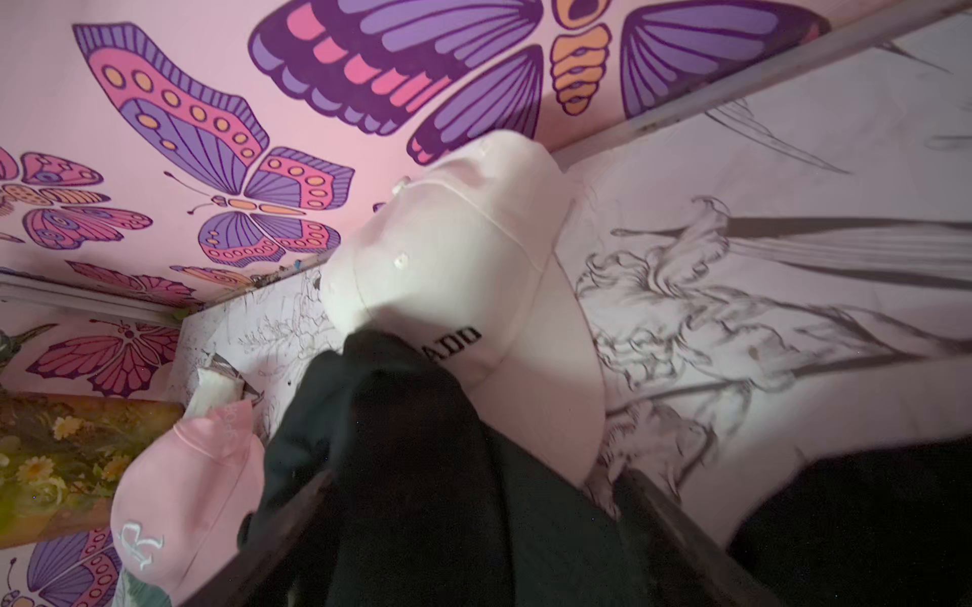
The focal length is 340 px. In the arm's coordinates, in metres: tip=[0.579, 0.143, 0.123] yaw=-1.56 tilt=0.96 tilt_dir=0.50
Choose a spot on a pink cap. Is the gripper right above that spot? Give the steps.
Pink cap: pixel (190, 487)
Spot straight below the gripper: (560, 472)
Gap right in the image ≈ -0.332 m
Gap up in the image ≈ -0.029 m
Image right, in the arm's axes = (cos(yaw), sin(yaw)) = (cos(-1.56), sin(-1.56)) = (0.011, -1.000)
Image up, in the arm's axes = (-sin(yaw), cos(yaw)) = (1.000, 0.011)
Move = gap right · image right + gap up · image up = -0.332 · (0.011, -1.000) + (-0.029) · (1.000, 0.011) = (-0.033, 0.332) m
New position = tip + move = (0.579, 0.143) + (-0.033, 0.332) = (0.546, 0.475) m
Length of the move = √((-0.033)² + 0.332²) = 0.334 m
Lined up (within 0.02 m)? 0.334 ≥ 0.02, so no
